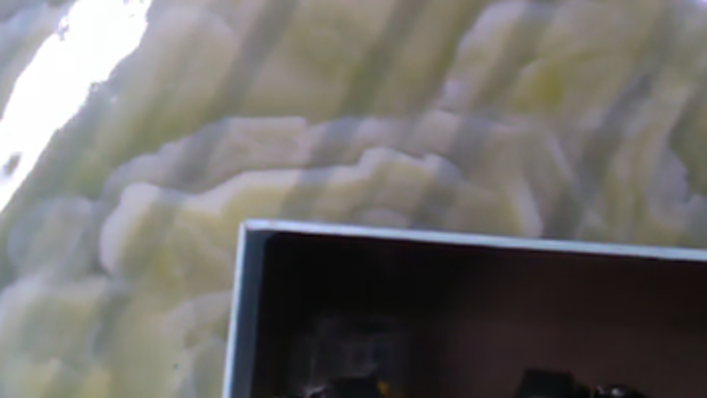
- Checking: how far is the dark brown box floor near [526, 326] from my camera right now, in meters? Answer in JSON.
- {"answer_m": 0.291}
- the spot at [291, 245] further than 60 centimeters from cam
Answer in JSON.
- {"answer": false}
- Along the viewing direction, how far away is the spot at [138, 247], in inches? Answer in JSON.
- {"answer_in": 12.6}
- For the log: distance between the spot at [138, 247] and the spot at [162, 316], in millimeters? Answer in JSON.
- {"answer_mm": 24}
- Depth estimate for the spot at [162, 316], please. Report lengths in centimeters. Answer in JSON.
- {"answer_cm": 31.8}
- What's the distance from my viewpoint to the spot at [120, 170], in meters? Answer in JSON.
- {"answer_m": 0.323}
